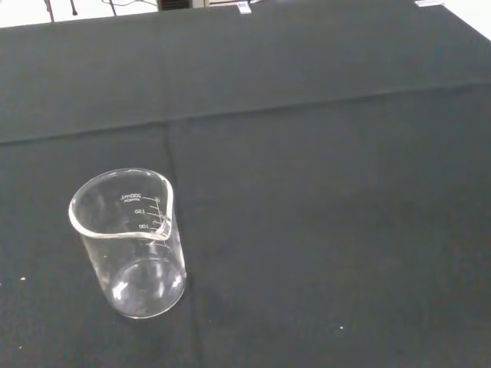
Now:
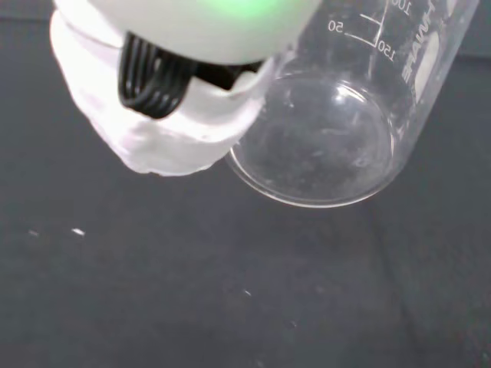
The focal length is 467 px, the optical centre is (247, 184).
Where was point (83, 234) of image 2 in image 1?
[24, 279]
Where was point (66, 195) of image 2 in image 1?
[12, 259]
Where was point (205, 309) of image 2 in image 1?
[89, 304]
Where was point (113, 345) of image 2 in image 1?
[44, 329]
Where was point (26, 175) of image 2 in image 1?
out of view
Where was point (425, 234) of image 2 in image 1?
[212, 239]
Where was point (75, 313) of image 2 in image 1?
[24, 319]
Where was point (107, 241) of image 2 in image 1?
[36, 280]
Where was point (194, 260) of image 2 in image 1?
[84, 280]
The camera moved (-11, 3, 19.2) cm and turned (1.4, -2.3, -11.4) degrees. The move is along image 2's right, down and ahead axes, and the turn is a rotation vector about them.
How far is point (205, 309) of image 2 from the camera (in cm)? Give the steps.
Same point in image 1: (89, 304)
Lens distortion: small
Without the rotation = (89, 304) rotated by (-1.4, 2.3, 11.4) degrees = (87, 283)
Disparity in x = 87 − 205 = -118 px
Pixels from centre = 87 − 247 = -160 px
Depth = (focal length × move right − pixels from centre × move ahead) ÷ disparity = (467 × (-11) − (-160) × 19.2) ÷ (-118) = (-5137 − (-3072)) ÷ (-118) = -2065 ÷ (-118) = 17.5 cm
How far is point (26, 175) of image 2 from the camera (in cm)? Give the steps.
Same point in image 1: out of view, so can't triangulate
Depth by eye ≈ 22.6 cm
